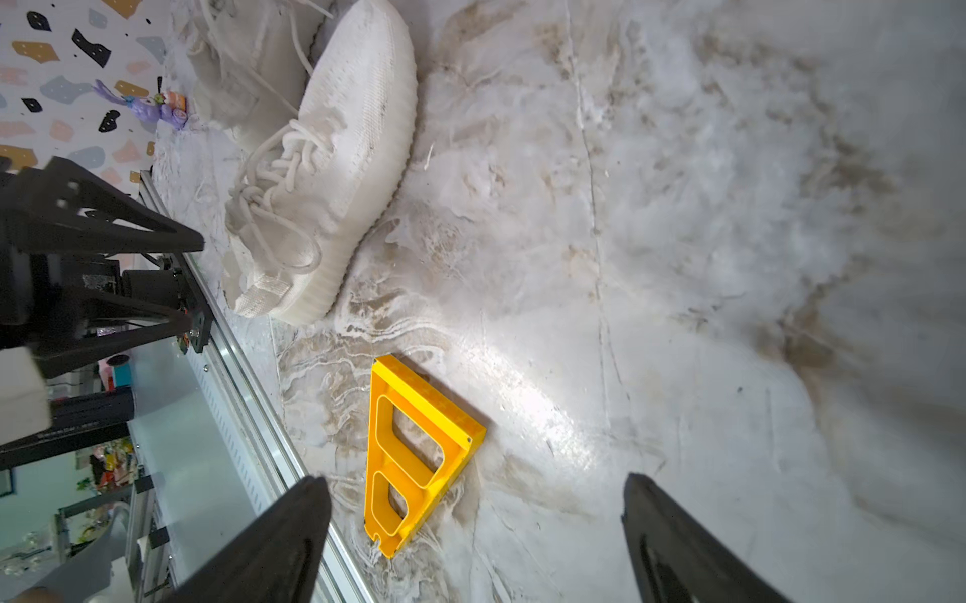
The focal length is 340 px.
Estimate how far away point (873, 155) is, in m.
0.115
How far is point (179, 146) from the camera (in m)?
0.516
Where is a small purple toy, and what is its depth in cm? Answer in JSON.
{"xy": [166, 105], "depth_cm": 47.4}
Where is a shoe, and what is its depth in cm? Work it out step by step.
Location: (310, 199)
Endpoints: (273, 135), (390, 199)
Apparent span = sqrt((390 - 273)^2 + (199 - 135)^2) = 133 px
Real span ≈ 9.1 cm
Distance from the camera = focal length * real span / apparent span = 340 * 9.1 / 133 = 23.3 cm
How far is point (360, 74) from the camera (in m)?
0.216
